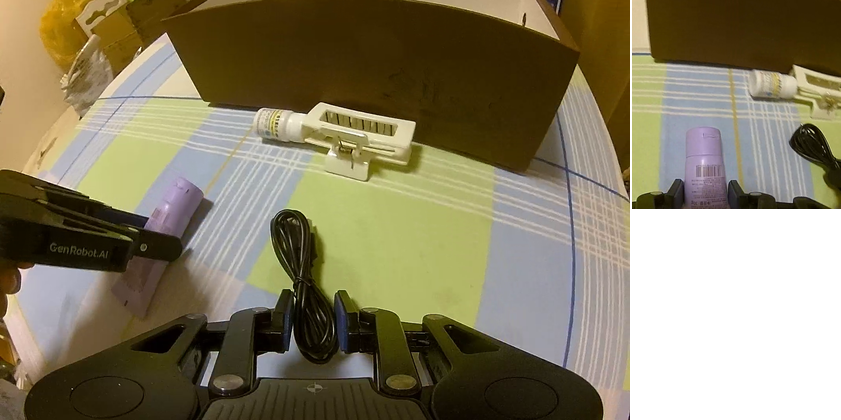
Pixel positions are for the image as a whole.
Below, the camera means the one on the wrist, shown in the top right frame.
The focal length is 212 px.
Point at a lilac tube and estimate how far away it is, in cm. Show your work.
Pixel: (705, 180)
Edge pixels: (684, 185), (726, 183)
Size in pixels = √((726 − 684)² + (185 − 183)²) = 42 px
Real size ≈ 2.9 cm
Distance from the camera = focal length × real size ÷ size in pixels = 212 × 2.9 ÷ 42 = 14.6 cm
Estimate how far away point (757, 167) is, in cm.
18.8
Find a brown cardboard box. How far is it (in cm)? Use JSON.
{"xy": [755, 19], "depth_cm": 16.2}
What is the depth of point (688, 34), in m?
0.18
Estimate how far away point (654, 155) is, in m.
0.18
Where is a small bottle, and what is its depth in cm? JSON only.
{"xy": [772, 85], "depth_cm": 19.9}
